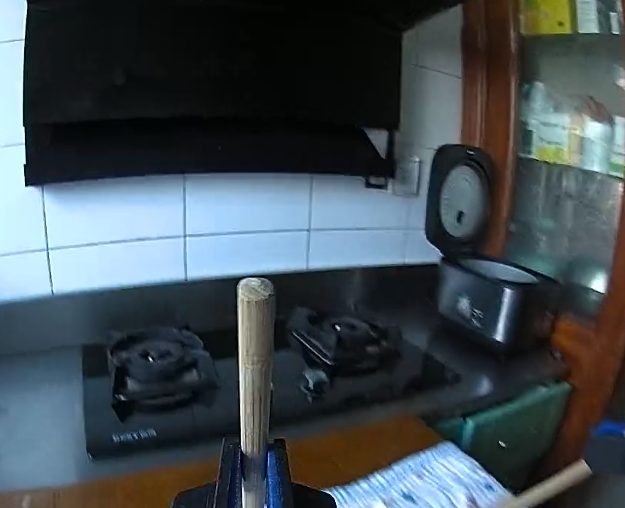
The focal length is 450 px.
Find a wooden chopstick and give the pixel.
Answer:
(255, 364)

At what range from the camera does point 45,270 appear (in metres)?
0.913

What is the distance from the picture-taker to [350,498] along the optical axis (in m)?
0.524

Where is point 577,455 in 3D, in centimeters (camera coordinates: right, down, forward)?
(74.5, 49.9, 98.9)

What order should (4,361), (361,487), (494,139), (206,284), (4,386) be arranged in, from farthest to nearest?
(494,139), (206,284), (4,361), (4,386), (361,487)

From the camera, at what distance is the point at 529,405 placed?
0.915 metres

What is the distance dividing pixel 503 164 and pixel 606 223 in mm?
364

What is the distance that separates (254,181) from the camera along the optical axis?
3.636 ft

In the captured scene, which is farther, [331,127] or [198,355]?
[331,127]

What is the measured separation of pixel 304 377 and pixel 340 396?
78 millimetres

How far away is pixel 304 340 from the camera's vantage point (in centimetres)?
101.5

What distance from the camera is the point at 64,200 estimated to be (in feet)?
2.965

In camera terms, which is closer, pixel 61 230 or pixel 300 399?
pixel 300 399

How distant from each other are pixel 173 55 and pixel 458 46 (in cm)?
91.2

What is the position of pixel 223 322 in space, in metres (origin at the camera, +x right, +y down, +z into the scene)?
(-0.224, 0.171, 1.116)

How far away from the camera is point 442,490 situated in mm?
546

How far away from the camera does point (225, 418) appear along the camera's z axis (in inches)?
28.39

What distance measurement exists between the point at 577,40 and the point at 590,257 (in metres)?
0.614
